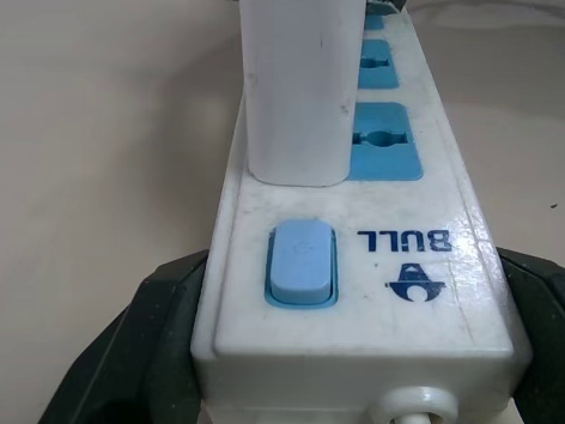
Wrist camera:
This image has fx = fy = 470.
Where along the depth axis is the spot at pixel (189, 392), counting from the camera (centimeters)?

7.8 cm.

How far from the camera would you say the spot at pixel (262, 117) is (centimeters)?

9.3 cm.

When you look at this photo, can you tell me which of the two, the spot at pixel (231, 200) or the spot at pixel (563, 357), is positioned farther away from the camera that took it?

The spot at pixel (231, 200).

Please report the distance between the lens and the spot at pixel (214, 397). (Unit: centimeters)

8.5 cm.

